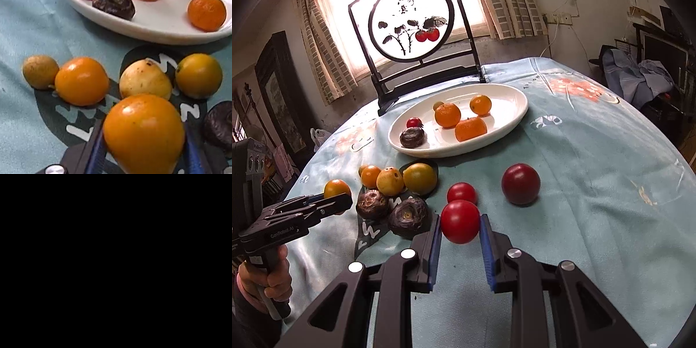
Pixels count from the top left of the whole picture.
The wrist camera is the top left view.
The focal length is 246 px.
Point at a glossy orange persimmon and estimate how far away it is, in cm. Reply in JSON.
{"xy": [143, 141], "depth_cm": 10.3}
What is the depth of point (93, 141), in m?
0.10
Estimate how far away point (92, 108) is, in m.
0.18
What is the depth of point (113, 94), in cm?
19.4
